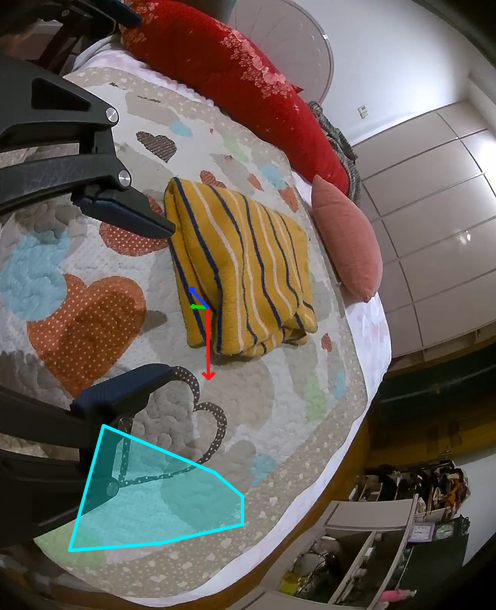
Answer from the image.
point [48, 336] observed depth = 14.5cm
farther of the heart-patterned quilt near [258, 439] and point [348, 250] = point [348, 250]
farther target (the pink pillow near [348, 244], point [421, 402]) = point [421, 402]
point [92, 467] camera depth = 5.7cm
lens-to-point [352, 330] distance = 65.7cm
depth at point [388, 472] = 134.9cm
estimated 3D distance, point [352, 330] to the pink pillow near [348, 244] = 26.2cm
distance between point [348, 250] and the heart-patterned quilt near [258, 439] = 56.5cm
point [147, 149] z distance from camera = 27.2cm
